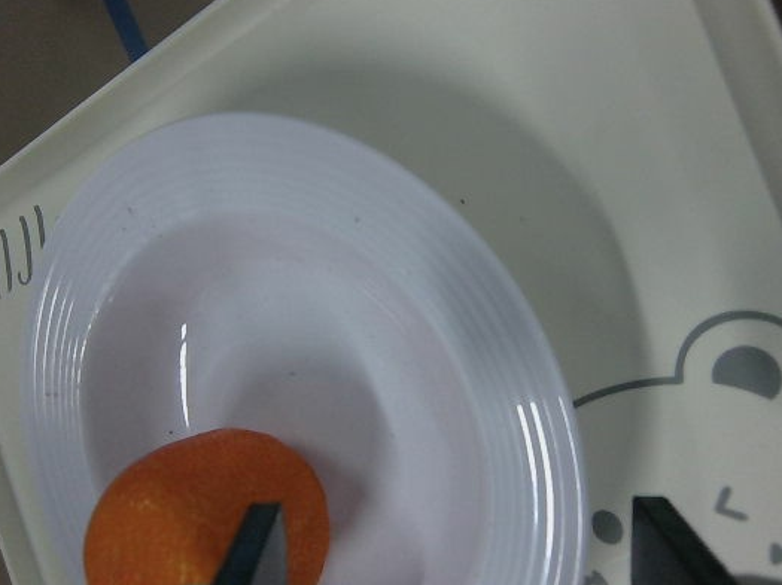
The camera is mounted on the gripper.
What distance along the pointing axis separates the jaws from the orange near (167, 520)?
A. 0.024 m B. 0.048 m
B. 0.048 m
Relative to the hand, does the orange near (167, 520) fall on the left or right?
A. right B. left
B. left
how far should the hand go to the side and up or down to be in front of the plate near (249, 271)
A. left 0.067 m / down 0.049 m B. left 0.067 m / up 0.049 m C. right 0.067 m / down 0.049 m D. right 0.067 m / up 0.049 m
B. left 0.067 m / up 0.049 m
In the direction the gripper is pointing, how far off is the plate near (249, 271)?
A. 0.090 m B. 0.131 m C. 0.278 m D. 0.191 m
A. 0.090 m
